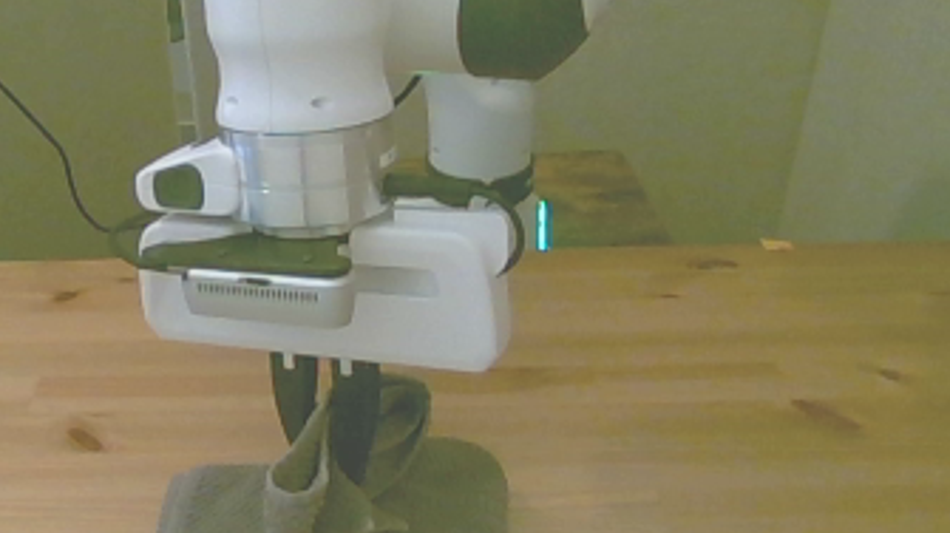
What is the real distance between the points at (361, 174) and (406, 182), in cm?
2.6
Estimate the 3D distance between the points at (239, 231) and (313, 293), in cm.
5.0
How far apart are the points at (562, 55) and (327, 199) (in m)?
0.15
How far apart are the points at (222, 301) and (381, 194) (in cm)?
10.9
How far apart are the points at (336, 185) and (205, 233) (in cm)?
8.1
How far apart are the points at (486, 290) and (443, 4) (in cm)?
14.2
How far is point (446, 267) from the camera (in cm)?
54.0
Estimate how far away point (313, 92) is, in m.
0.51
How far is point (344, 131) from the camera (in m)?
0.52
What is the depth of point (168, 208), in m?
0.57
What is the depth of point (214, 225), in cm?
56.9
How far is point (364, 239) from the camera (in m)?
0.55
